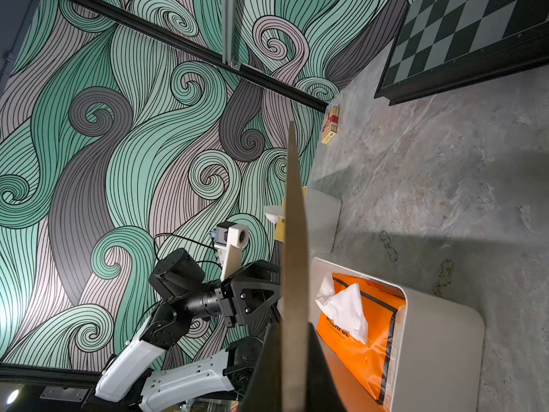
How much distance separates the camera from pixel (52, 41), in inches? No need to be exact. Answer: 29 in
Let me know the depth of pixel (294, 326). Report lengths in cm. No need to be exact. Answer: 6 cm
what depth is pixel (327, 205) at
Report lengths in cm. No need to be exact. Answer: 52 cm
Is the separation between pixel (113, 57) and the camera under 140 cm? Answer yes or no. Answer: Yes
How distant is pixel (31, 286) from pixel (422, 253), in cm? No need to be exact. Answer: 103 cm
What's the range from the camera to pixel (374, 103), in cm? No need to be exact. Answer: 47 cm
